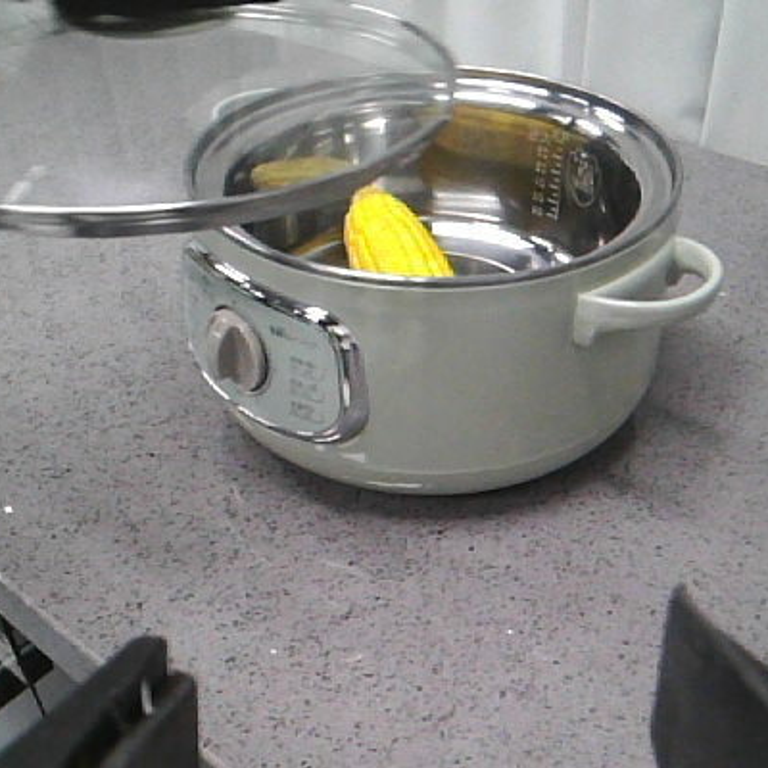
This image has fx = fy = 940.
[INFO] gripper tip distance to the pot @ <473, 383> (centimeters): 29.3
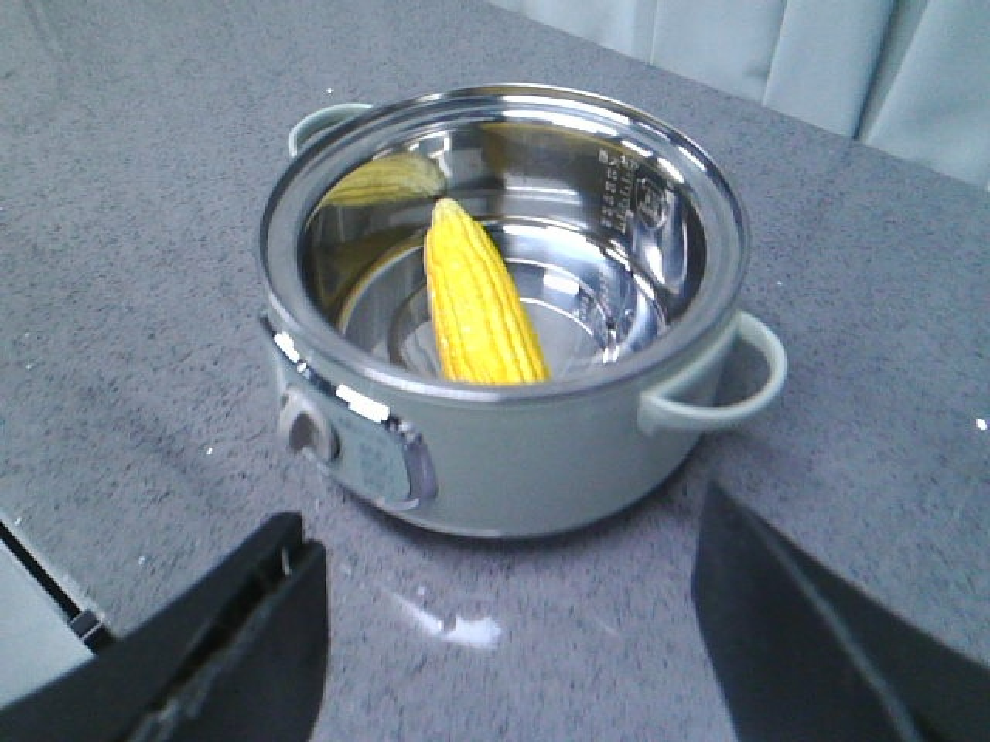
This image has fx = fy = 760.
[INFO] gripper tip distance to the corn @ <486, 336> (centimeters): 26.2
